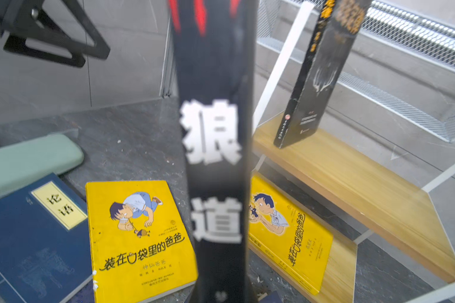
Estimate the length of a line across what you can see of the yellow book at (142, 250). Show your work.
Real size ≈ 20.8 cm
Endpoints: (137, 181), (147, 302)
Size in the image = √((147 - 137)² + (302 - 181)²) = 121 px
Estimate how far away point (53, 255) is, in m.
0.27
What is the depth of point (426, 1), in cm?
37.6
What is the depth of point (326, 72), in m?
0.28
